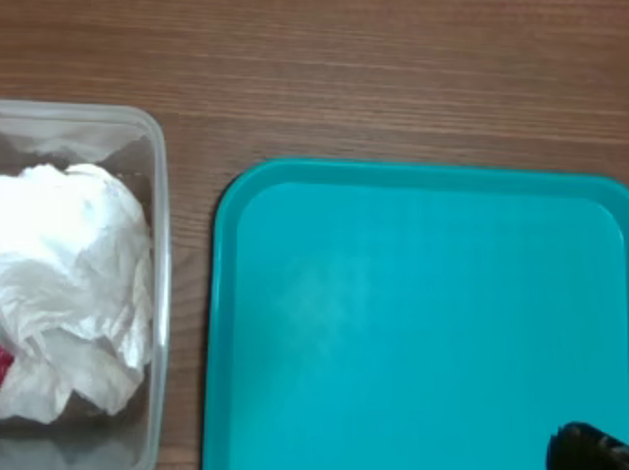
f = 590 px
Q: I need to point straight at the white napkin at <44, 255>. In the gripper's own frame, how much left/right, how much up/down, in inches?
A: Left by 5.1 in, down by 3.5 in.
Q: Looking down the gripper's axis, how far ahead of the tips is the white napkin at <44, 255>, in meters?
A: 0.235 m.
